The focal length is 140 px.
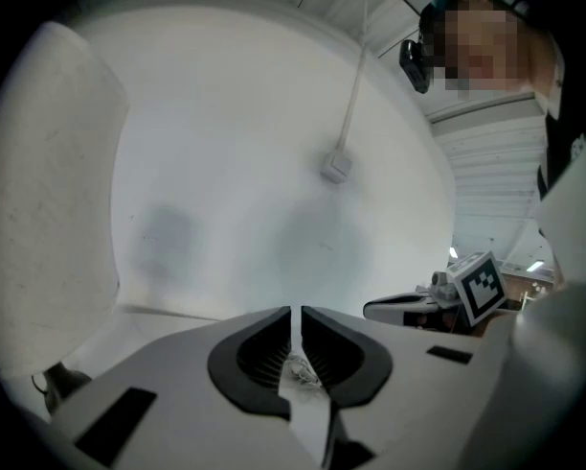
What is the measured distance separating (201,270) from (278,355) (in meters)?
0.37

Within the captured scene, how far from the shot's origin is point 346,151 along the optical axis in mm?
497

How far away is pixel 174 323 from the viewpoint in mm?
279

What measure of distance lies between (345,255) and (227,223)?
42.2 centimetres

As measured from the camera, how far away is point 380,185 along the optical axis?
583 millimetres

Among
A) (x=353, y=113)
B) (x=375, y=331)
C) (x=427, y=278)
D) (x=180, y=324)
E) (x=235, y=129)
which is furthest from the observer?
(x=427, y=278)

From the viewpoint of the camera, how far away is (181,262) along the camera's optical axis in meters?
0.33

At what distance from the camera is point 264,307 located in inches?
16.70

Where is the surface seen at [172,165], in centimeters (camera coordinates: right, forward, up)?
(-32.3, 30.4, 18.7)

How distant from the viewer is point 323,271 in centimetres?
49.4

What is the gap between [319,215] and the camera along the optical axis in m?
0.47

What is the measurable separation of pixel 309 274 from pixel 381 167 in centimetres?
58.8

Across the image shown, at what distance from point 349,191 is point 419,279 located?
95.8cm

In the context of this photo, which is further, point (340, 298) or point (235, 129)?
point (340, 298)

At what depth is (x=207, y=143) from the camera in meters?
0.33

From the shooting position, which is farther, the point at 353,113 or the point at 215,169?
the point at 353,113

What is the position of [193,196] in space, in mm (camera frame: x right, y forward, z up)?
(-262, 335, 103)

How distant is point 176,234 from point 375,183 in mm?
752

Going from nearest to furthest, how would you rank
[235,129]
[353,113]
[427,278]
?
[235,129] → [353,113] → [427,278]

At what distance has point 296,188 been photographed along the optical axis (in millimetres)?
438

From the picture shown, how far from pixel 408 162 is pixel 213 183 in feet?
3.33

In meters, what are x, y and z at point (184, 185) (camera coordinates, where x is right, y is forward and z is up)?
(-0.287, 0.323, 0.131)
